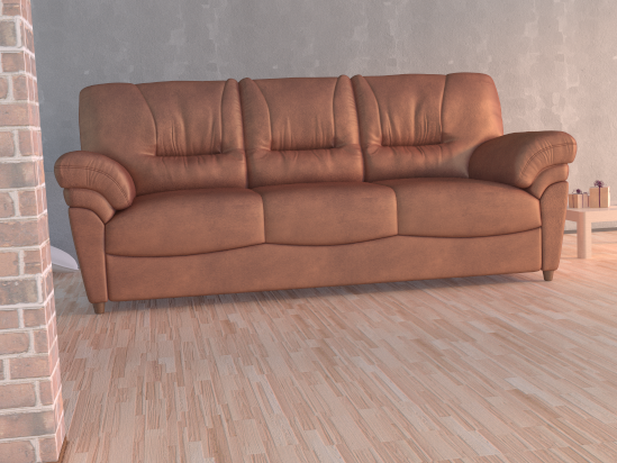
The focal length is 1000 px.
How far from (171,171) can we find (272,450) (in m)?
2.58

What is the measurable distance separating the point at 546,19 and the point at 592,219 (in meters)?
1.60

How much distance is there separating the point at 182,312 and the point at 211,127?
1100mm

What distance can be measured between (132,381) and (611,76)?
13.9 ft

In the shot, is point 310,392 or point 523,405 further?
point 310,392

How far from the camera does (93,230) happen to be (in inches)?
157

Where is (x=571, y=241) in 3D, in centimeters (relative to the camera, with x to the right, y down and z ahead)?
(153, 6, 575)

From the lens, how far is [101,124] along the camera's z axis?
466 centimetres

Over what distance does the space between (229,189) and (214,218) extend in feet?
1.37

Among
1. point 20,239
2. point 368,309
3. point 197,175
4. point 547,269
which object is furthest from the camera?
point 197,175

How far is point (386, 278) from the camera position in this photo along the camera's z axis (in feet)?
13.7

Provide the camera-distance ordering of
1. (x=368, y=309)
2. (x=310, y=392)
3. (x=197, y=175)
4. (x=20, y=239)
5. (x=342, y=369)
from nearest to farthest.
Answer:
1. (x=20, y=239)
2. (x=310, y=392)
3. (x=342, y=369)
4. (x=368, y=309)
5. (x=197, y=175)

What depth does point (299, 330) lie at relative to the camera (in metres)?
3.51

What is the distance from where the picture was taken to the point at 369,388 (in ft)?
8.79

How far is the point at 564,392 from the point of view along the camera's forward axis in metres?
2.53

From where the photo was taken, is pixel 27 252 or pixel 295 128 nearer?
pixel 27 252

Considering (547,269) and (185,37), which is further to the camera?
(185,37)

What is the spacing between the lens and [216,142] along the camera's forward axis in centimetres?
473

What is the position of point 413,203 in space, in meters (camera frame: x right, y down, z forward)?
(0.44, -0.12, 4.17)

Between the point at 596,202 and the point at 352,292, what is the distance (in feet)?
5.32

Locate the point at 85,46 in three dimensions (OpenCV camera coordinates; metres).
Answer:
(-1.23, -1.02, 5.61)

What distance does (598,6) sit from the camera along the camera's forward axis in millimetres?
6039

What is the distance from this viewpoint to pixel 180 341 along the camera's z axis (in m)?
3.43
